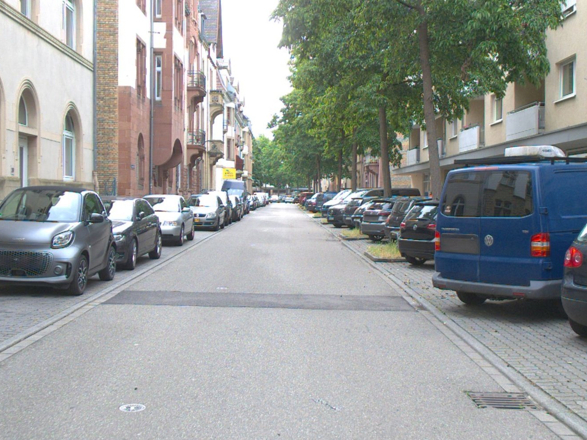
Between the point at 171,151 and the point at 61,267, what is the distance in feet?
75.9

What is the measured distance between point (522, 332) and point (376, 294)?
3.27m

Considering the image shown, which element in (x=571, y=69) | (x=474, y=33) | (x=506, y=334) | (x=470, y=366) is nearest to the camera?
(x=470, y=366)

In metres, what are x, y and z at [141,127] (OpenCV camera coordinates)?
(-6.60, -3.85, 30.88)

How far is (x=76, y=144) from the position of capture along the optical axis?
71.5 feet

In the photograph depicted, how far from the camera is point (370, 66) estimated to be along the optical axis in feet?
85.6

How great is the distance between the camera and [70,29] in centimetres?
2170

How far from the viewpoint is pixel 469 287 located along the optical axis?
942cm

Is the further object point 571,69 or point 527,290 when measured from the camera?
point 571,69

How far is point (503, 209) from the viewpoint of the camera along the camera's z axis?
1039cm

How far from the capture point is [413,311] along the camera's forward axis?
32.4 ft

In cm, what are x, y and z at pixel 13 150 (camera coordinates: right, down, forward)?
(-640, -152, 1629)

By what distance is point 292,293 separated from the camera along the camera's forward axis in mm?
11379

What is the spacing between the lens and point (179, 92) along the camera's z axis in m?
36.2

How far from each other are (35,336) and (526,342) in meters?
5.25

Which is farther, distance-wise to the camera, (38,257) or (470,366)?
(38,257)

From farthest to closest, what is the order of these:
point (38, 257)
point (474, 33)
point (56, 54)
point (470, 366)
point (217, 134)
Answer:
point (217, 134)
point (56, 54)
point (474, 33)
point (38, 257)
point (470, 366)

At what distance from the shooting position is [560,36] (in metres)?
25.9

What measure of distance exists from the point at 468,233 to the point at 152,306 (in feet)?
14.2

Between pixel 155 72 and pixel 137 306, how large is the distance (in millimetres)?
24906

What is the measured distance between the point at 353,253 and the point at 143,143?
15.1 meters

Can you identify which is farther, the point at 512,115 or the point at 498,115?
the point at 498,115

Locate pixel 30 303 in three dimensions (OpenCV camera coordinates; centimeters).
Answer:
(-360, 109, 982)
